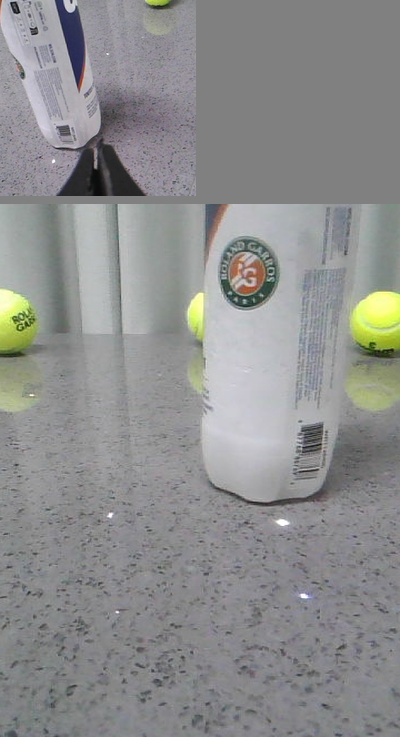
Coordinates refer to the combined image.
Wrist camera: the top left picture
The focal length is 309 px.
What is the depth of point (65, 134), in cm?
34.1
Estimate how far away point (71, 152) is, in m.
0.355
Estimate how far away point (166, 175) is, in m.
0.310
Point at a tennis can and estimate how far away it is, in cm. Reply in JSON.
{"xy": [45, 45], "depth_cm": 26.6}
